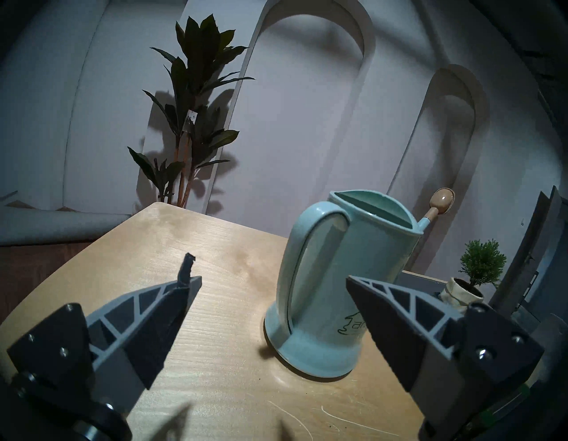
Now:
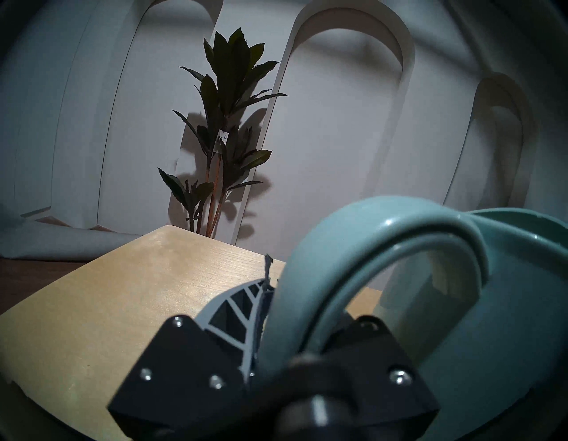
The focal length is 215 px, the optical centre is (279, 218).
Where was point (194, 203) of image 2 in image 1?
[164, 181]
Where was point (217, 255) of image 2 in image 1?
[204, 225]
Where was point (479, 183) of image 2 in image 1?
[426, 164]
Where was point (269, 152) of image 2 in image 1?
[236, 132]
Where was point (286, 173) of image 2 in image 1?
[252, 151]
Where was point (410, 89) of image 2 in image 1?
[367, 78]
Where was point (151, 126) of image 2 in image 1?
[116, 104]
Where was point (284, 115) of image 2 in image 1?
[250, 97]
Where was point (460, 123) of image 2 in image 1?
[412, 111]
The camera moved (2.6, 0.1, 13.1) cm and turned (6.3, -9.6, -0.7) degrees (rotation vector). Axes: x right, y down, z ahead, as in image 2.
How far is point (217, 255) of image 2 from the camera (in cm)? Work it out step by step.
Same point in image 1: (204, 225)
Lens distortion: small
Without the rotation = (204, 225) rotated by (-6.3, 9.6, 0.7) degrees = (242, 247)
Shift in x = 242 − 217 = 25 px
Pixels from centre = 242 − 279 = -37 px
Depth = (focal length × move right − pixels from centre × move ahead) ÷ shift = (215 × 2.6 − (-37) × 13.1) ÷ 25 = (559 − (-484.7)) ÷ 25 = 1043.7 ÷ 25 = 41.7 cm
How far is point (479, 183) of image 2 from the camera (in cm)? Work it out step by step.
Same point in image 1: (426, 164)
Lens distortion: too large to triangulate
Estimated depth ≈ 144.6 cm
